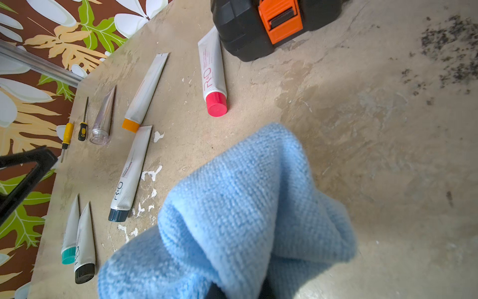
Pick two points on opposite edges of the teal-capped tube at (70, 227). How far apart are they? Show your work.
True size ≈ 15.5 cm
Opposite edges: (66, 264), (74, 198)
Size in pixels = √((74 − 66)² + (264 − 198)²) = 66 px
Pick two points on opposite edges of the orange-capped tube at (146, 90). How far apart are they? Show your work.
True size ≈ 15.5 cm
Opposite edges: (131, 122), (164, 53)
Size in pixels = √((164 − 131)² + (122 − 53)²) = 76 px
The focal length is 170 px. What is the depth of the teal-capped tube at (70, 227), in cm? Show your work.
Depth = focal length × true size ÷ size in pixels = 170 × 15.5 ÷ 66 = 39.9 cm
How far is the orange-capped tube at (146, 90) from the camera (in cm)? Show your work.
Depth = focal length × true size ÷ size in pixels = 170 × 15.5 ÷ 76 = 34.7 cm
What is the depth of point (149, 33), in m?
0.435
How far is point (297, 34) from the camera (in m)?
0.200
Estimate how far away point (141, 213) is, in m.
0.301
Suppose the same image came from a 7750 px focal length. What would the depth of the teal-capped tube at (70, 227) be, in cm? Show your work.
Depth = focal length × true size ÷ size in pixels = 7750 × 15.5 ÷ 66 = 1820.1 cm
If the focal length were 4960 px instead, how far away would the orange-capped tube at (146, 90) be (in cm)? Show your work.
Depth = focal length × true size ÷ size in pixels = 4960 × 15.5 ÷ 76 = 1011.6 cm
